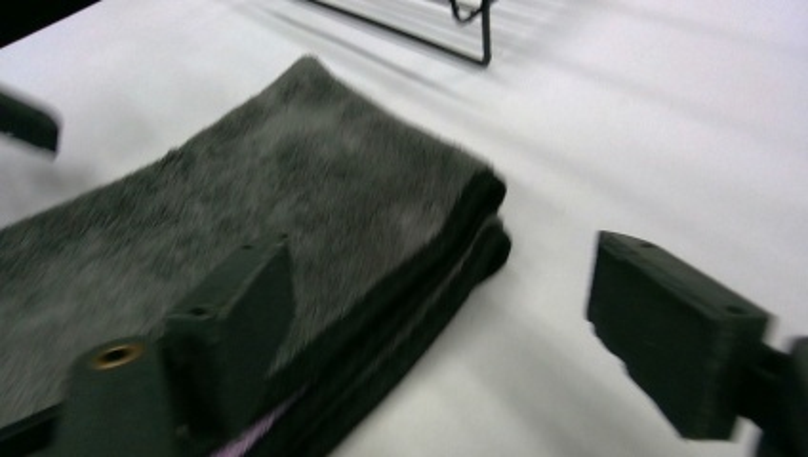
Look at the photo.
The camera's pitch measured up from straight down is 36 deg.
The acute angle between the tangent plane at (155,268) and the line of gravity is 90 deg.
